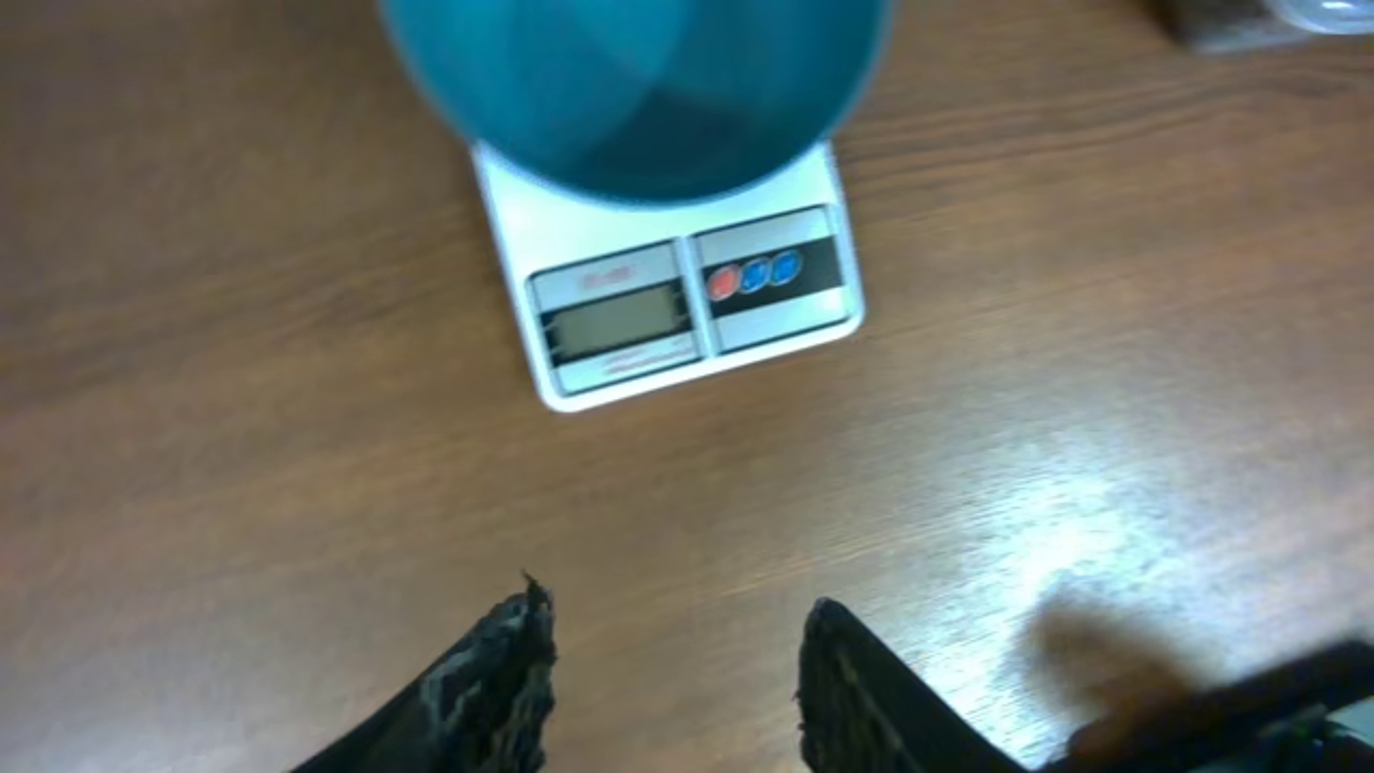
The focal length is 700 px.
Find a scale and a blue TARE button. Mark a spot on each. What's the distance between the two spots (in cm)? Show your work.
Scale: at (666, 293), depth ≈ 31.1 cm
Blue TARE button: at (788, 258), depth ≈ 31.9 cm
Gap across the image ≈ 5.8 cm
Depth gap = 31.9 - 31.1 = 0.8 cm
Total distance = √(gap across the image² + depth gap²) = √(5.8² + 0.8²) = 5.9 cm
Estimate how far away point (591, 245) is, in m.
0.302
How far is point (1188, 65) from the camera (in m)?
0.377
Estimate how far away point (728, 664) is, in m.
0.336
